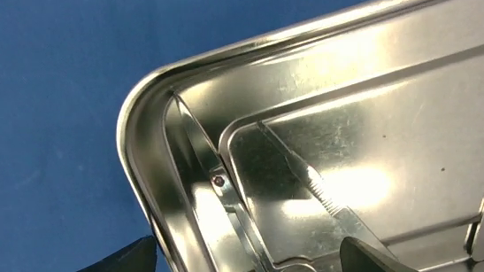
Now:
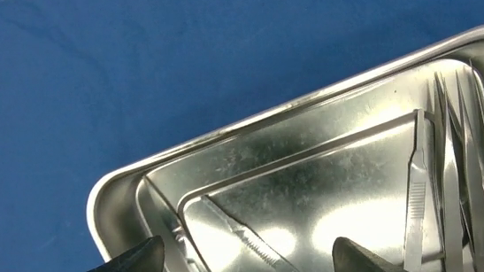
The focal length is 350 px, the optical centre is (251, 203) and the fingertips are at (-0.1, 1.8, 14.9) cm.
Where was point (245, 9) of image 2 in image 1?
out of view
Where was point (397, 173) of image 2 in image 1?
out of view
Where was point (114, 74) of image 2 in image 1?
out of view
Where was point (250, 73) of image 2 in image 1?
out of view
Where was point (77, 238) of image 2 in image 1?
[73, 174]
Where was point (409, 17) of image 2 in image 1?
out of view
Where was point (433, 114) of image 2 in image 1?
out of view
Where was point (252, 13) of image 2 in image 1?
out of view
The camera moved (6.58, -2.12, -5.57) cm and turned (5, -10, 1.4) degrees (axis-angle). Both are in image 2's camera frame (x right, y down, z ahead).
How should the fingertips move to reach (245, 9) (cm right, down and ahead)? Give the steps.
Match in image 1: out of view, so can't triangulate
Depth ≈ 19.8 cm
Right of the camera = (x - centre x) * depth / focal length = (245 - 251) * 19.8 / 350 = -0.3 cm
Down from the camera = (y - centre y) * depth / focal length = (9 - 203) * 19.8 / 350 = -11.0 cm
Offset = (right, down, depth) - fingertips = (-0.3, -11.0, 19.8) - (-0.1, 1.8, 14.9) = (-0.2, -12.8, 4.9) cm
Would the fingertips close on that exact spot? no
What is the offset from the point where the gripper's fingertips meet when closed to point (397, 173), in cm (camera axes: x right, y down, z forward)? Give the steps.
Match in image 1: out of view, so can't triangulate
Depth ≈ 21.5 cm
Right of the camera = (x - centre x) * depth / focal length = (397 - 251) * 21.5 / 350 = 9.0 cm
Down from the camera = (y - centre y) * depth / focal length = (173 - 203) * 21.5 / 350 = -1.8 cm
Offset = (right, down, depth) - fingertips = (9.0, -1.8, 21.5) - (-0.1, 1.8, 14.9) = (9.1, -3.6, 6.6) cm
Would the fingertips close on that exact spot? no
